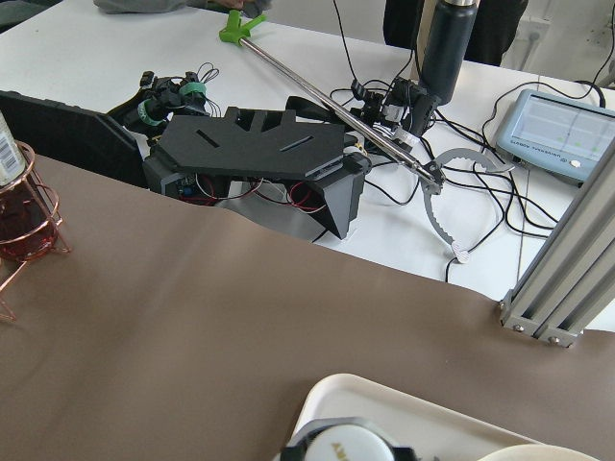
Query: Estimate the camera's range to the point at (159, 133). Roughly is fine.
Result: About 73 centimeters.
Query: How far does the point at (559, 280) lie from the point of view of this shot? Roughly is fine.
Result: About 37 centimeters.
Query: If you stretched a string from the point at (32, 442) straight to the point at (63, 174), how long would it be? Roughly is fine.
Result: About 34 centimeters.
Query: Tell me the distance from the viewpoint to the point at (266, 376). Roughly is fine.
Result: About 40 centimeters.
Query: In the actual world, the point at (559, 280) is how far from the point at (440, 270)? Roughly is fine.
Result: About 24 centimeters.
Query: how much further back is the point at (63, 174) compared to the point at (32, 442)
Roughly is fine.
Result: About 21 centimeters.
Query: Compute the depth of the point at (440, 270) in camera coordinates. Roughly is fine.
Result: About 61 centimeters.
Query: The point at (5, 65) is how far from the camera? Roughly is fine.
Result: About 95 centimeters.
